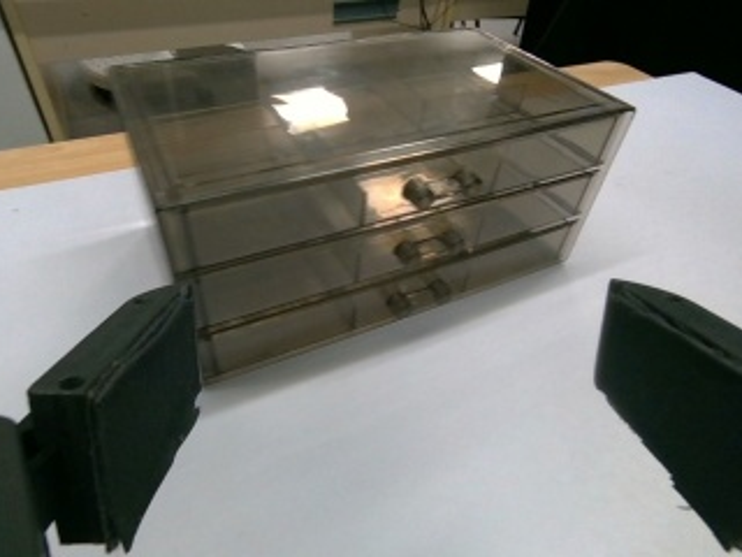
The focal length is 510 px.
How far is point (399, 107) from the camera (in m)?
0.234
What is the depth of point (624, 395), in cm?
8.9
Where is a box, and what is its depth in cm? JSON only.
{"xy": [362, 140], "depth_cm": 20.9}
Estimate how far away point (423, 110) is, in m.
0.234
